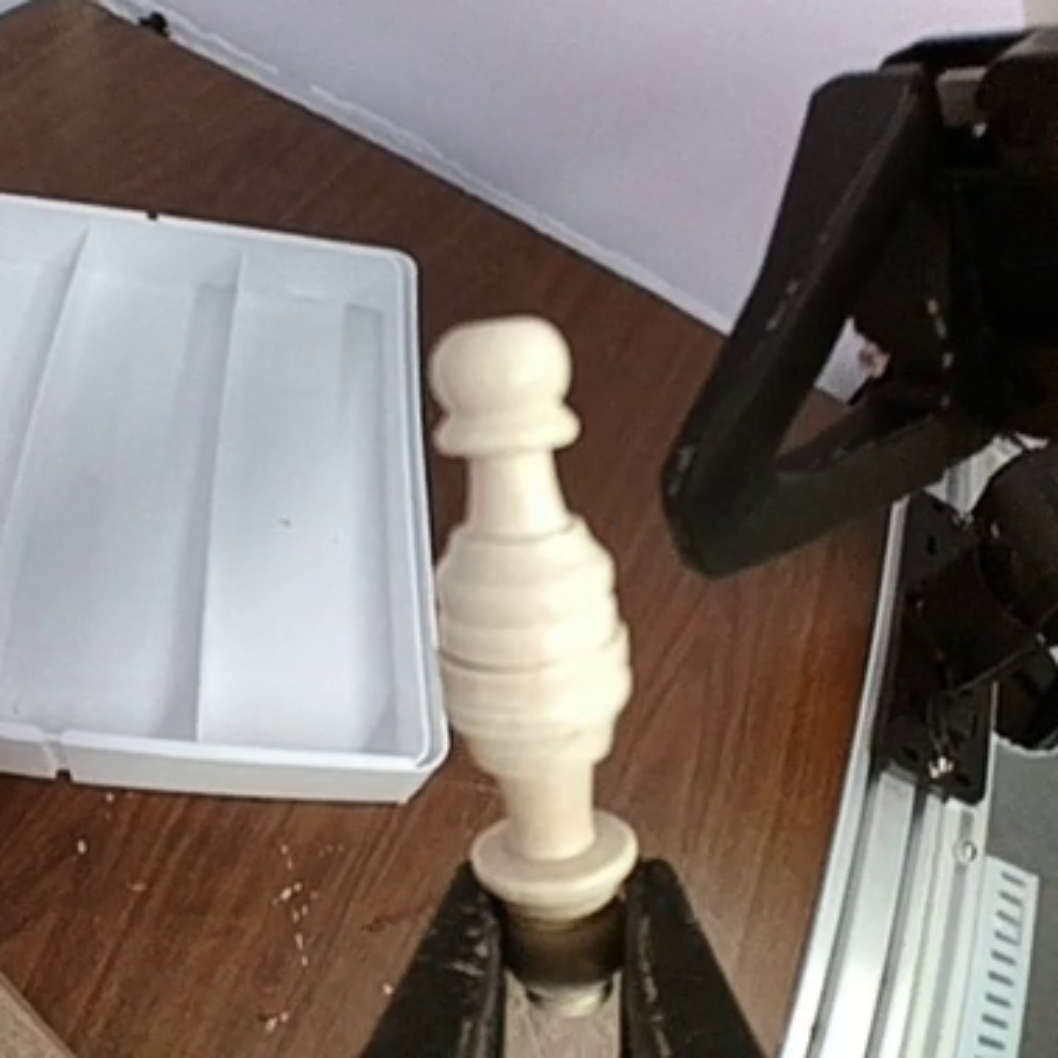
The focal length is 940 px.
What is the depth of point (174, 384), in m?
0.42
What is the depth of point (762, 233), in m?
0.61
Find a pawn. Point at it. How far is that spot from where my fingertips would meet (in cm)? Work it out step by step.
Where the fingertips would meet: at (564, 902), depth: about 9.3 cm
Pawn: at (533, 650), depth: about 7.3 cm
Ahead = object depth - fingertip depth = 7.3 - 9.3 = -2.0 cm
Right of the fingertips: about -0.3 cm
Down from the fingertips: about -3.4 cm
Total distance = sqrt(ahead^2 + right^2 + down^2) = sqrt((-2.0)^2 + (-0.3)^2 + (-3.4)^2) = 4.0 cm
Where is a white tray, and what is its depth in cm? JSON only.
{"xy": [90, 519], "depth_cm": 36.1}
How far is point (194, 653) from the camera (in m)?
0.34
